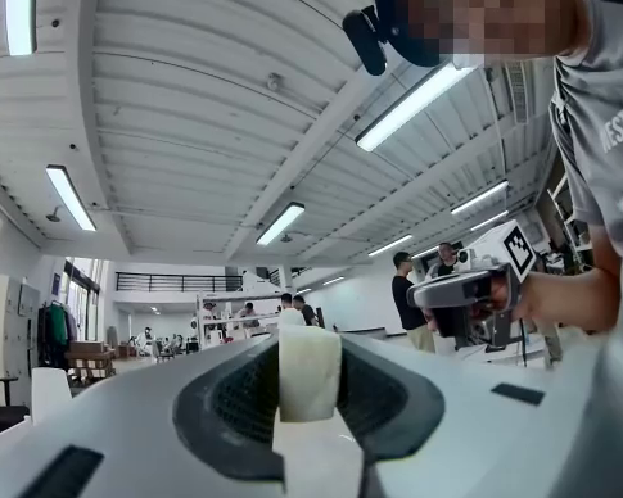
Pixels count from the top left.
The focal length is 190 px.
Prompt: Please tell me the depth of point (247, 93) as seen from the camera. In cm, please. Round it. Return JSON.
Response: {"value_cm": 120}

Prompt: depth of point (463, 300)
In cm, please. Round it. Return JSON.
Response: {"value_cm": 20}

Prompt: Point (369, 214) or point (236, 139): which one is nearer the camera? Return JSON.
Response: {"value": "point (236, 139)"}

Prompt: Point (229, 232) — depth? In cm, please. Round it. Return JSON.
Response: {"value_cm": 330}

Prompt: Estimate the distance from the camera to point (136, 236). In cm, please. Round it. Return JSON.
Response: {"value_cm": 267}

Prompt: How far is it from point (445, 182) over to point (229, 232)? In cm, please. Round it. Return JSON.
Response: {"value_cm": 400}

Prompt: What's the depth to point (445, 182)? In cm, please. Round it. Return JSON.
Response: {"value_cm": 302}

